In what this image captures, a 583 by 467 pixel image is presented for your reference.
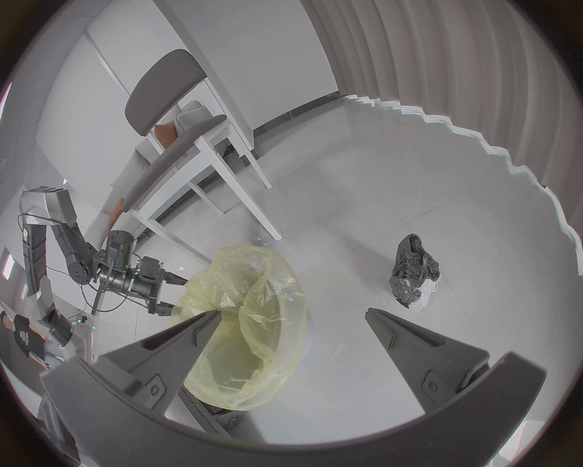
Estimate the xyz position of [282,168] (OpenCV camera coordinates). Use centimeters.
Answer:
(-4.9, -40.1, 92.2)

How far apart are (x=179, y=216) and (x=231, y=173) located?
4.243 feet

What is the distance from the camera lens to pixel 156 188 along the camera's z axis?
34.8 centimetres

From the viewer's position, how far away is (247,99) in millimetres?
1346

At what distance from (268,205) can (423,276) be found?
2.193 feet

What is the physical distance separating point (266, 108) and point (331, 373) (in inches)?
83.12

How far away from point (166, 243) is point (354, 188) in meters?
1.40

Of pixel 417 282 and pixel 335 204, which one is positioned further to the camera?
pixel 335 204

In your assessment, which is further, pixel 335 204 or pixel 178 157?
pixel 335 204

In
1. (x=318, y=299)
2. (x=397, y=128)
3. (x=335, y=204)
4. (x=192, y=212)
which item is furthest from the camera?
(x=192, y=212)

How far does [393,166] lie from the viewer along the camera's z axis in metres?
0.56

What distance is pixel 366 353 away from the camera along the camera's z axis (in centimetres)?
28.6

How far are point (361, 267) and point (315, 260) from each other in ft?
0.46

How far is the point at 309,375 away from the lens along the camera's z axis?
0.30 metres

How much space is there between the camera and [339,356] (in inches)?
12.10

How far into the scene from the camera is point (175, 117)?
0.76 m

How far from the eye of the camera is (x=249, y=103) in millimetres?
1386

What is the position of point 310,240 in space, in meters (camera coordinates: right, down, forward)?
(0.067, 0.021, 0.536)

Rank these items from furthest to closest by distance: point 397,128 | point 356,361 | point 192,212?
point 192,212, point 397,128, point 356,361

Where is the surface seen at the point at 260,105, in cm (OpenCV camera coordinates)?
(-33.5, -140.8, 142.2)

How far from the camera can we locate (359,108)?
1071 millimetres

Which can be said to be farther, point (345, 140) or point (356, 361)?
point (345, 140)

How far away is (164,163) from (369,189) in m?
0.65
